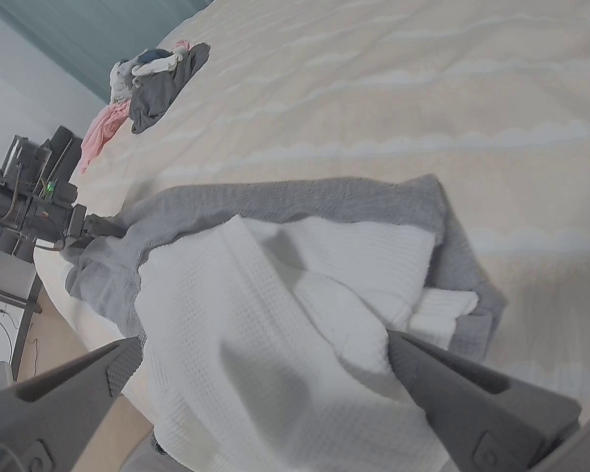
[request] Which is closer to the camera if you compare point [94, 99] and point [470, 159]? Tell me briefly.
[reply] That's point [470, 159].
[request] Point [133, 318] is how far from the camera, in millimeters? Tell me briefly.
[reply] Point [133, 318] sits about 214 mm away.
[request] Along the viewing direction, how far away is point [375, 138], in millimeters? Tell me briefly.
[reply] That's 202 mm.
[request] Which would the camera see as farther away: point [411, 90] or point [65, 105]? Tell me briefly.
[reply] Farther: point [65, 105]
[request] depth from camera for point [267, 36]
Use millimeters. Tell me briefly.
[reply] It's about 400 mm away.
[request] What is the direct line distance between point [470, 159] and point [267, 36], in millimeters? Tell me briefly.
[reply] Somewhere around 442 mm.
